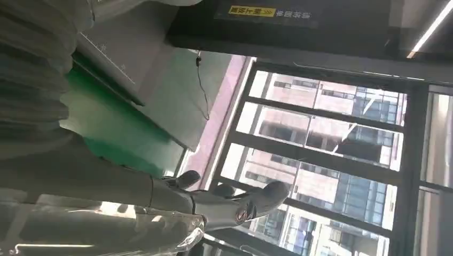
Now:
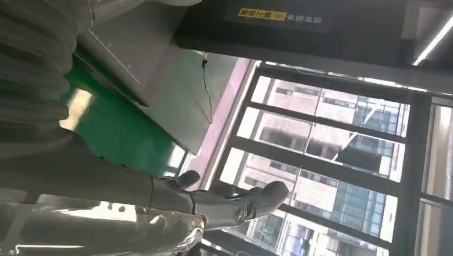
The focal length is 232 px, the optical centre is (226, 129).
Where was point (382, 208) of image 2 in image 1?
[383, 197]
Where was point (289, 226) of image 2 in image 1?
[291, 219]
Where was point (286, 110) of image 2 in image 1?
[284, 103]
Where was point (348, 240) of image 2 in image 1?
[350, 231]
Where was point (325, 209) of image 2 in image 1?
[326, 200]
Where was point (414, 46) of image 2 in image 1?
[400, 37]
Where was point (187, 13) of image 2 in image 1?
[178, 12]
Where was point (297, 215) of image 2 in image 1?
[299, 208]
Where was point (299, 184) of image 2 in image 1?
[300, 177]
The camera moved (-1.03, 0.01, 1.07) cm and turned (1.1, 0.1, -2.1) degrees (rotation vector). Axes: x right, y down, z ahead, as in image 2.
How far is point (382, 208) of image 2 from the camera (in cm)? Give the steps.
In image 1: (383, 197)
Lens distortion: small
Without the rotation = (383, 197) rotated by (-1.1, -0.1, 2.1) degrees = (381, 208)
Parallax in x = 381 - 382 = -1 px, too small to triangulate
Estimated depth ~ 260.1 cm
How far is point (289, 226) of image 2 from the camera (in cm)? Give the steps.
In image 1: (291, 219)
Lens distortion: small
Without the rotation = (291, 219) rotated by (-1.1, -0.1, 2.1) degrees = (288, 226)
Parallax in x = 288 - 289 = -1 px, too small to triangulate
Estimated depth ~ 280.9 cm
